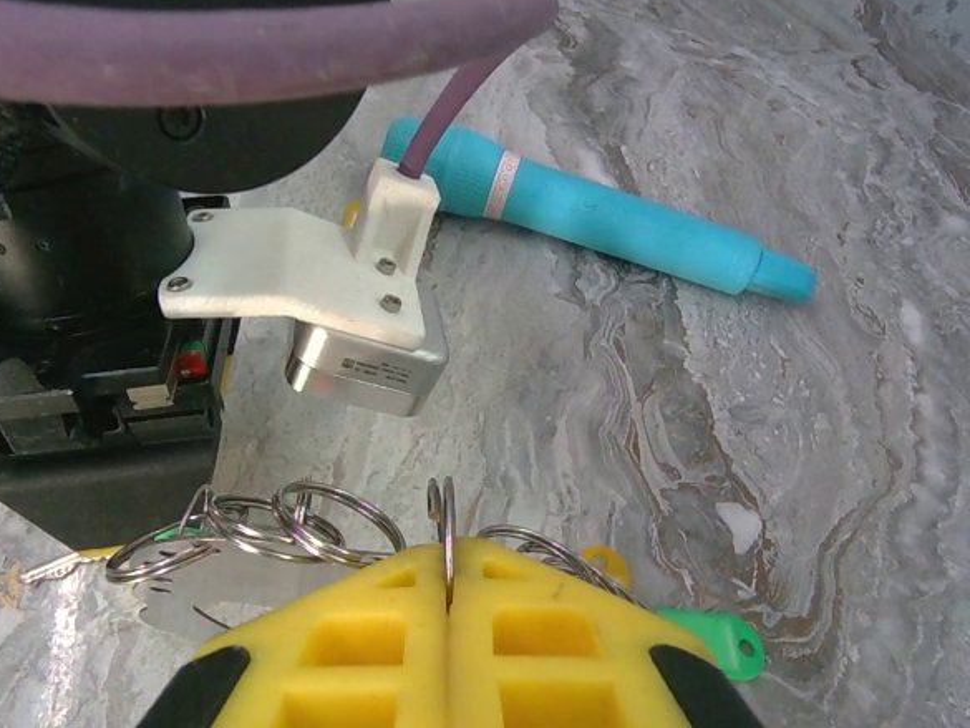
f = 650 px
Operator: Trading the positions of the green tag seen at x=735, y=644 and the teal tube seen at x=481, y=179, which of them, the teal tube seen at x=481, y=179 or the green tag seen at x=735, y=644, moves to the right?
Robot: the teal tube
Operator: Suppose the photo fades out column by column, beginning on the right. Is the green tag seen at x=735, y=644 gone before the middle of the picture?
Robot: yes
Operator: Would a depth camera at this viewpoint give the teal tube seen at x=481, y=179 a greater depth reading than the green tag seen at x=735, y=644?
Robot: yes
